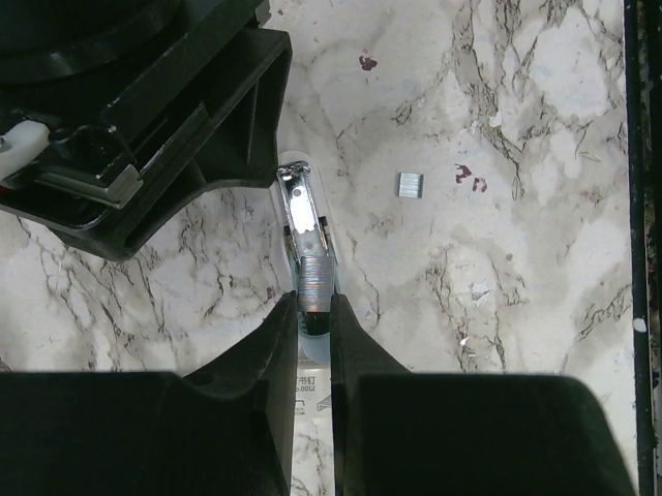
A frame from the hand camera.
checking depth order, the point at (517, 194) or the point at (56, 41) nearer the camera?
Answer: the point at (56, 41)
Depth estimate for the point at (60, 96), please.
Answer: 9.1 cm
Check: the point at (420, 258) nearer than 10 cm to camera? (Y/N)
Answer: N
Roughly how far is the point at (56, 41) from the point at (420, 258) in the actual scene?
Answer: 18.5 cm
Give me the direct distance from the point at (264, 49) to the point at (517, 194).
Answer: 15.8 cm
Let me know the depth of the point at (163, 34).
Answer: 10.2 cm
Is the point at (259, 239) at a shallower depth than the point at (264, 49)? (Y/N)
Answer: N
